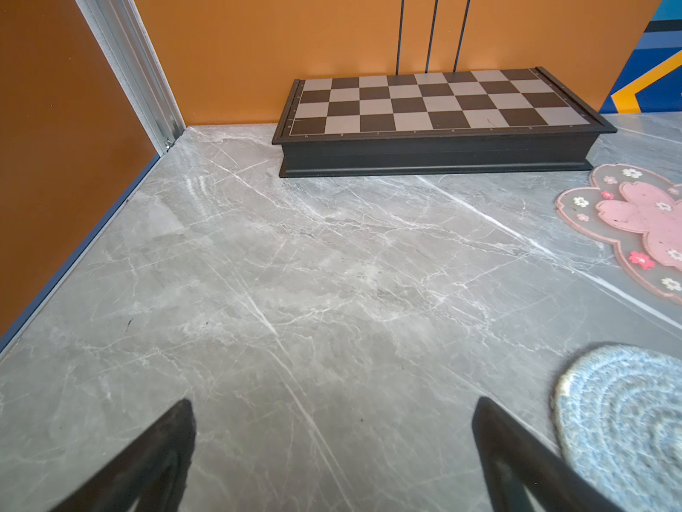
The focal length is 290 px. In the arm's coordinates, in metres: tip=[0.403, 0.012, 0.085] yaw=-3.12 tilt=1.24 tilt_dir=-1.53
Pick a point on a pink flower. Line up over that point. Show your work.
Pink flower: pixel (638, 258)
Where the gripper would land: (339, 463)
Gap right in the picture ~ 0.224 m
Gap up in the picture ~ 0.111 m
Picture right, in the arm's axes = (cos(yaw), sin(yaw)) = (cos(-3.12), sin(-3.12)) = (-1.000, -0.022)
Picture up, in the arm's axes = (-sin(yaw), cos(yaw)) = (0.022, -1.000)
Move = gap right * picture right + gap up * picture up = 0.224 * (-1.000, -0.022) + 0.111 * (0.022, -1.000) = (-0.222, -0.116) m
New position = tip + move = (0.403, 0.012) + (-0.222, -0.116) = (0.181, -0.104) m
Length of the move = sqrt((-0.222)**2 + (-0.116)**2) = 0.250 m
Lined up to begin with (within 0.02 m)? 0.250 >= 0.02, so no
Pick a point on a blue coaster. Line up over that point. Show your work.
Blue coaster: pixel (655, 427)
Where the gripper would land: (339, 463)
Gap right in the picture ~ 0.161 m
Gap up in the picture ~ 0.011 m
Picture right, in the arm's axes = (cos(yaw), sin(yaw)) = (cos(-3.12), sin(-3.12)) = (-1.000, -0.022)
Picture up, in the arm's axes = (-sin(yaw), cos(yaw)) = (0.022, -1.000)
Move = gap right * picture right + gap up * picture up = 0.161 * (-1.000, -0.022) + 0.011 * (0.022, -1.000) = (-0.161, -0.015) m
New position = tip + move = (0.403, 0.012) + (-0.161, -0.015) = (0.242, -0.003) m
Length of the move = sqrt((-0.161)**2 + (-0.015)**2) = 0.162 m
Lined up to begin with (within 0.02 m)? 0.162 >= 0.02, so no
